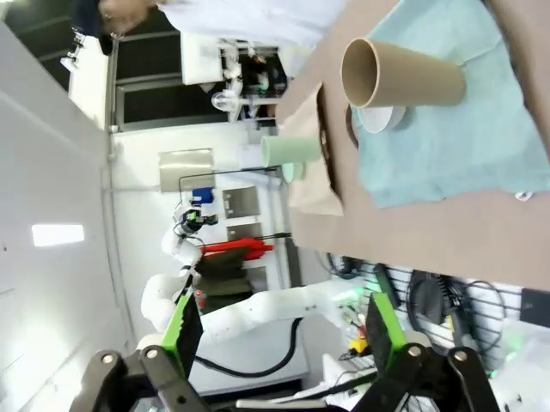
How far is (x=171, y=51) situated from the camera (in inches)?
162.16

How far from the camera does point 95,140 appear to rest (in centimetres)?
360.0

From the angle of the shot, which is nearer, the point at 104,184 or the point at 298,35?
the point at 298,35

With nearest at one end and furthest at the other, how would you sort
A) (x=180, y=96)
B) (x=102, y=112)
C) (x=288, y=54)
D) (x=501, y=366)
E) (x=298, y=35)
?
(x=501, y=366), (x=298, y=35), (x=288, y=54), (x=102, y=112), (x=180, y=96)

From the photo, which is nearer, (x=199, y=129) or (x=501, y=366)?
(x=501, y=366)

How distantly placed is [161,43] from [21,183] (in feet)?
10.484

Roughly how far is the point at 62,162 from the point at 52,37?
2.082 metres

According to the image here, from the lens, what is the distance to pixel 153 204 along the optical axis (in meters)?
4.114

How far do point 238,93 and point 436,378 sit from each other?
11.008 ft

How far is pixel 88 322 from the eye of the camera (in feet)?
9.230

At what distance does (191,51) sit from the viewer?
3008mm

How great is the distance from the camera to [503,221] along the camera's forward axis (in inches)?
13.03

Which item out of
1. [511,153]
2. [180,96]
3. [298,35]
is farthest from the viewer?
[180,96]

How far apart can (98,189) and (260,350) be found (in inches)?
126.90

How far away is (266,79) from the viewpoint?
3047 millimetres

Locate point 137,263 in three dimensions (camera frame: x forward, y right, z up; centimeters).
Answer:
(406.9, -200.9, -71.8)

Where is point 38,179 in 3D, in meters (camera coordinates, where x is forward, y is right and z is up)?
(2.233, -2.193, 0.305)

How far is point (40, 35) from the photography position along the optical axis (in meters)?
2.912

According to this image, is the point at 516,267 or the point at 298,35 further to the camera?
the point at 298,35

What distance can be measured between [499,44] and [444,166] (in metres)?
0.193

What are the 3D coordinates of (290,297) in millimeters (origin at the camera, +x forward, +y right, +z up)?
(1002, 36, -277)

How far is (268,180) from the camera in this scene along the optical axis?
445.1 cm

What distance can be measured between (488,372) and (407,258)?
12.63 inches
